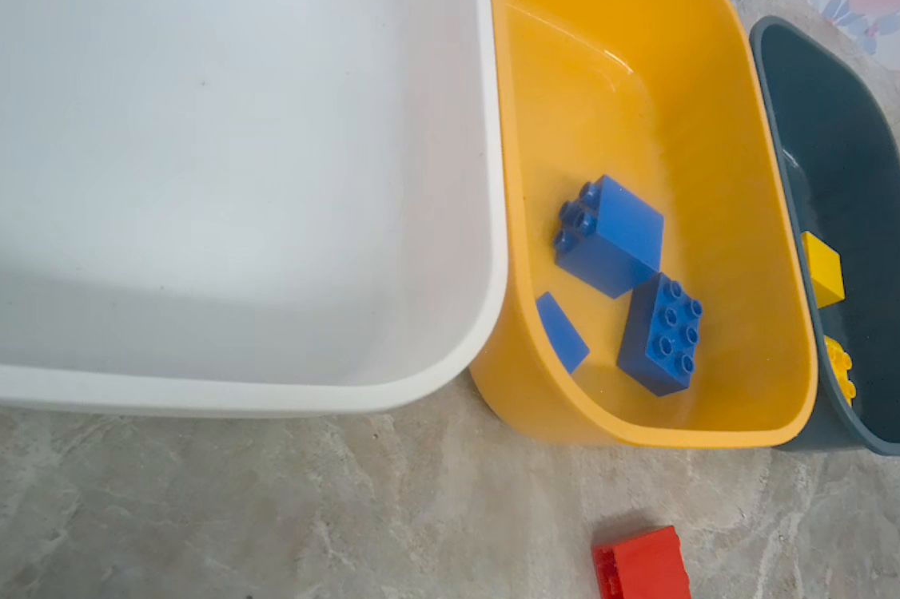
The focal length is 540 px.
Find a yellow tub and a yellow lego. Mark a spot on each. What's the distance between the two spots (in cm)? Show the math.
Yellow tub: at (629, 89), depth ≈ 32.4 cm
Yellow lego: at (832, 289), depth ≈ 34.2 cm
Gap across the image ≈ 17.3 cm
Depth gap = 34.2 - 32.4 = 1.8 cm
Total distance = √(gap across the image² + depth gap²) = √(17.3² + 1.8²) = 17.4 cm
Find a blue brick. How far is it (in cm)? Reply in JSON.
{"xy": [608, 245], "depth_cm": 24.0}
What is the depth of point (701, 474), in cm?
28.5
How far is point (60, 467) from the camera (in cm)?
14.6
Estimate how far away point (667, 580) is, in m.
0.233
